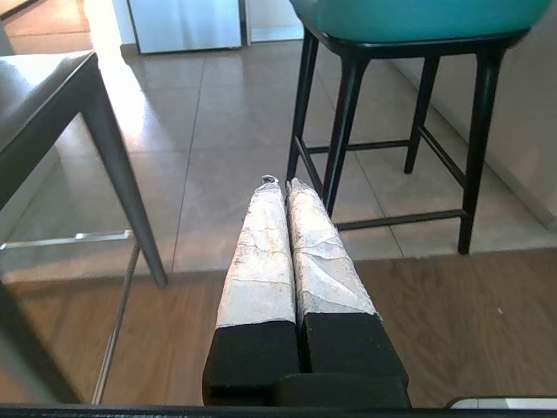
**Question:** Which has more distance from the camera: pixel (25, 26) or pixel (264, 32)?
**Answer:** pixel (25, 26)

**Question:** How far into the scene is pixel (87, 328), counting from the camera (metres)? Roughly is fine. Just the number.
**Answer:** 0.8

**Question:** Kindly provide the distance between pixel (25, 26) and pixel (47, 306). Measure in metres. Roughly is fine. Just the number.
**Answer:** 3.1

